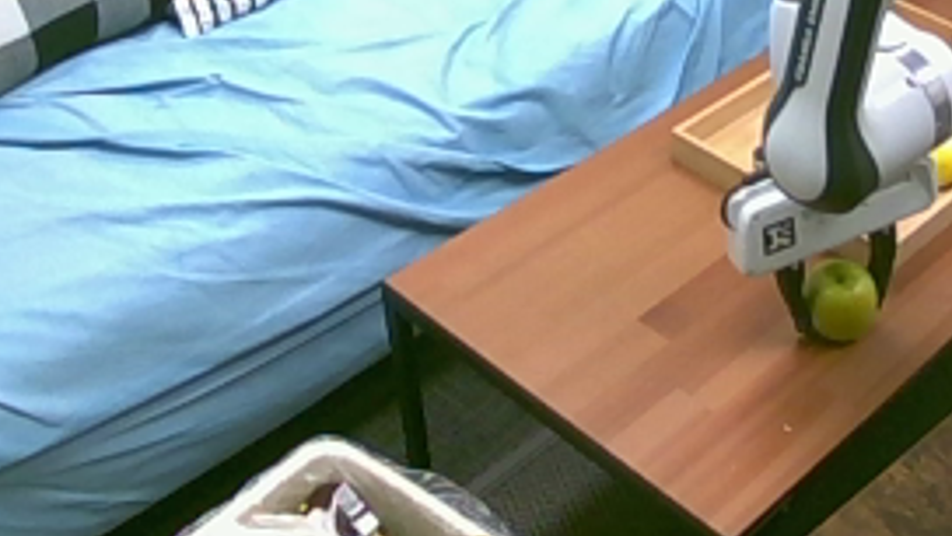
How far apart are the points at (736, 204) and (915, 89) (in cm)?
21.0
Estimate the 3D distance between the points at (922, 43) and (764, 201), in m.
0.201
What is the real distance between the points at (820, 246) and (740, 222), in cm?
8.7
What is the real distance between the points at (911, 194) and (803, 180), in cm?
23.5
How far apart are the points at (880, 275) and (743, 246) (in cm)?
16.1
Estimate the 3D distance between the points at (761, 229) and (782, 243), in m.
0.029
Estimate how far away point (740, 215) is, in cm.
118.3
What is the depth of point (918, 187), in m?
1.238
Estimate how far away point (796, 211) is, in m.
1.195
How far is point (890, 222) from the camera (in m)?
1.243
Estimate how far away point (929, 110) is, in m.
1.048
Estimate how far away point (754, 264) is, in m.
1.201
